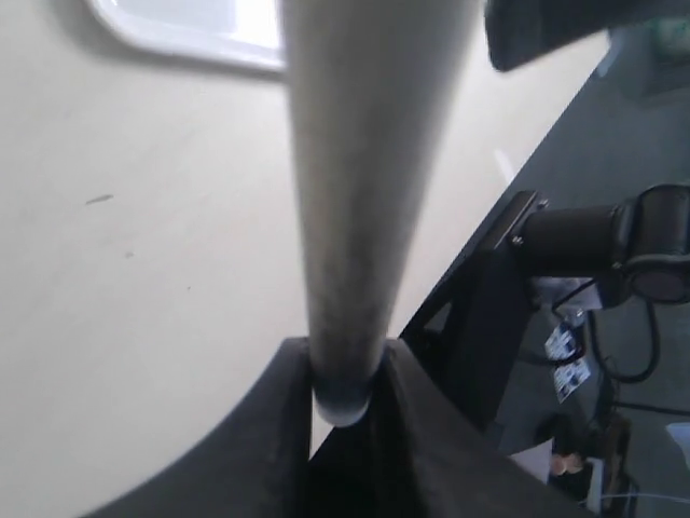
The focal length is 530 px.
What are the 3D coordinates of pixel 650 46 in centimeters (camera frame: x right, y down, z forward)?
(188.2, -114.8, 327.9)

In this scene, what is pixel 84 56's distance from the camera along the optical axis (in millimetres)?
272

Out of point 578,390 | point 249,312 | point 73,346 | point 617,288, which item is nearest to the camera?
point 73,346

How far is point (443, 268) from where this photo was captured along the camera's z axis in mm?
482

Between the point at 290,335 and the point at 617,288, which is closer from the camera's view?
the point at 290,335

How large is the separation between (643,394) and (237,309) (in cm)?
296.2

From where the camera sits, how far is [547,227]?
514 mm

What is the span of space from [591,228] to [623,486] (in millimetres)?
2427

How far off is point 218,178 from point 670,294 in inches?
15.06

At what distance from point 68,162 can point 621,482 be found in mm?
2745

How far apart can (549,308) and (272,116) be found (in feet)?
1.17

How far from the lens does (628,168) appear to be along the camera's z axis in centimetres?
287.6

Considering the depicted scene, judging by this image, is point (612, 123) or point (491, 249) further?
point (612, 123)

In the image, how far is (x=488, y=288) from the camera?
0.52m

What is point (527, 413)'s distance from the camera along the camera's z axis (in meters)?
2.10

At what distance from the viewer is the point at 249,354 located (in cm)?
33.0

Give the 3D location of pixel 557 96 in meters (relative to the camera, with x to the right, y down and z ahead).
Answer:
(0.270, -0.173, 0.671)

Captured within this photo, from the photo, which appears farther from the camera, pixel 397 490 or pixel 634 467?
pixel 634 467

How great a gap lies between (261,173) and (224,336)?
105 millimetres

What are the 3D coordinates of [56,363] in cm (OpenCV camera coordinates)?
(-13.6, 6.1, 25.4)

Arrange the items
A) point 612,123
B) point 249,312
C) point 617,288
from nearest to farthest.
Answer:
point 249,312 → point 617,288 → point 612,123

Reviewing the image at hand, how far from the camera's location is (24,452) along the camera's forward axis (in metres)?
0.24

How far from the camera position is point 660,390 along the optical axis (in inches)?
112.42
